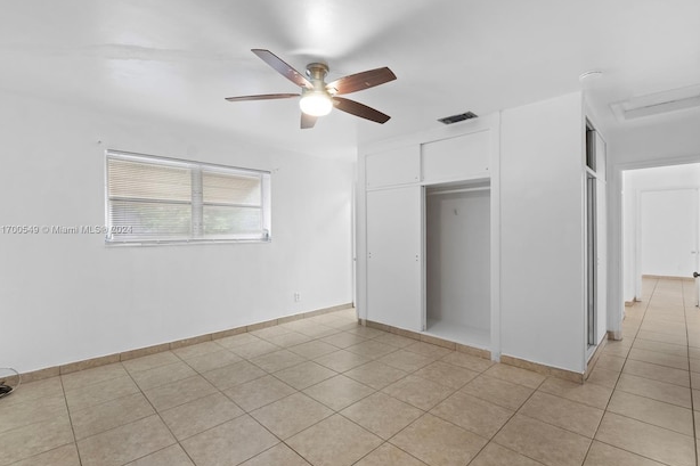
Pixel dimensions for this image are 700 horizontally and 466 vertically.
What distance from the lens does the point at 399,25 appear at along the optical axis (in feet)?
6.66

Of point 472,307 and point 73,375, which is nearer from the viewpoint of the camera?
point 73,375

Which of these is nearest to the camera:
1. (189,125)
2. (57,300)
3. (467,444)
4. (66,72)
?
(467,444)

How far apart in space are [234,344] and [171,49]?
10.7 ft

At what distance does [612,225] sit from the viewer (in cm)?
425

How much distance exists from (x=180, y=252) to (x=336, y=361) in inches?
90.8

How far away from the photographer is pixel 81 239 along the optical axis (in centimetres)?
343

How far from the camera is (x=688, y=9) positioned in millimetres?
1863

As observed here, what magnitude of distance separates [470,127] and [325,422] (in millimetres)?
3273

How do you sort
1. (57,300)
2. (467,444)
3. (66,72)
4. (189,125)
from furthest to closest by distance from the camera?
(189,125) → (57,300) → (66,72) → (467,444)

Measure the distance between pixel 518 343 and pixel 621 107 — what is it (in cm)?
264

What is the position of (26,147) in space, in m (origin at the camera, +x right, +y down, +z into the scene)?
(-3.02, -0.80, 3.14)

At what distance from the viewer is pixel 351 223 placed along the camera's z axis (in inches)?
242

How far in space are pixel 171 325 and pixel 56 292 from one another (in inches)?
46.1

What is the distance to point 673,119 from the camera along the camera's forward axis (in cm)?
368

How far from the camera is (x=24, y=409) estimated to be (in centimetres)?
266

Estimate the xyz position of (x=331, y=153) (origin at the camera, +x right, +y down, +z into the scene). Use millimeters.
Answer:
(-305, -1294, 5420)

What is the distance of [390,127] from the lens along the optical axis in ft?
13.4

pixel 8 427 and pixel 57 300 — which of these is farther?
pixel 57 300

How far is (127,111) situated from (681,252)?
11.8 meters

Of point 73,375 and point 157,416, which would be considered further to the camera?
point 73,375

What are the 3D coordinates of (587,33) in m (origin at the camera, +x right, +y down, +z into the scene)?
(1.51, -1.26, 2.11)

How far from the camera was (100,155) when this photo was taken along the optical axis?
3551 millimetres
